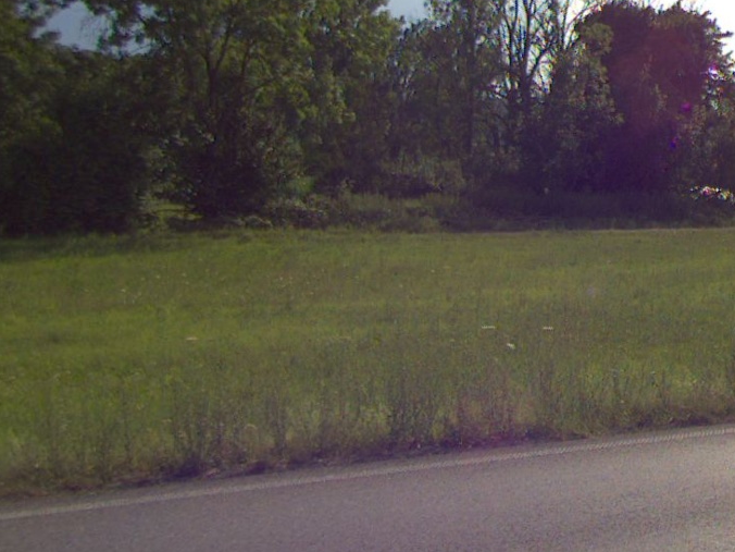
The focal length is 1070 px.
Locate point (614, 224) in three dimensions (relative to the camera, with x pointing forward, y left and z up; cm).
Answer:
(4304, -1007, 199)

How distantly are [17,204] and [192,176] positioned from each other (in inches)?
247

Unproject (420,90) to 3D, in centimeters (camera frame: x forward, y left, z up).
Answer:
(6161, -304, 1012)

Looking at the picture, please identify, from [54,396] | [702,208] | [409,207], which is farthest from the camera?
[702,208]

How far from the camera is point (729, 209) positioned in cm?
5238

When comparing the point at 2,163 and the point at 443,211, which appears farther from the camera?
the point at 443,211

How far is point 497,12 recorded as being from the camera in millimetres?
61969

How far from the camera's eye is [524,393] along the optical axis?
984 centimetres

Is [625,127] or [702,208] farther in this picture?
[625,127]

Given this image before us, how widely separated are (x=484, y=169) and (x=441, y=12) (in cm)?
1135

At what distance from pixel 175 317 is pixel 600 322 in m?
6.05

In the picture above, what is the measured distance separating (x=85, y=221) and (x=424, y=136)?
90.8ft

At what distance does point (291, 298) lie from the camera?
63.8ft

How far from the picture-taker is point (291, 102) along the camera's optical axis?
4581 cm

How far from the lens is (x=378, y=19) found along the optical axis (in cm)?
4133

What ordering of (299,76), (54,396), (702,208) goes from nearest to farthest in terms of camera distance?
(54,396) → (299,76) → (702,208)

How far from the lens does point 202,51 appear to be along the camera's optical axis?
41.7 meters

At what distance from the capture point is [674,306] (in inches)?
666

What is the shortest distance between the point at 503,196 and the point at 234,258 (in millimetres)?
21836

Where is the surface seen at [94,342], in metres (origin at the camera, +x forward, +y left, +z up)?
(13.57, 3.03, -0.71)

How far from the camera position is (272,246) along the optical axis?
31112 mm

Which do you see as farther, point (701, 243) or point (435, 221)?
point (435, 221)

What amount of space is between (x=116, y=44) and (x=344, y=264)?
16.7 m
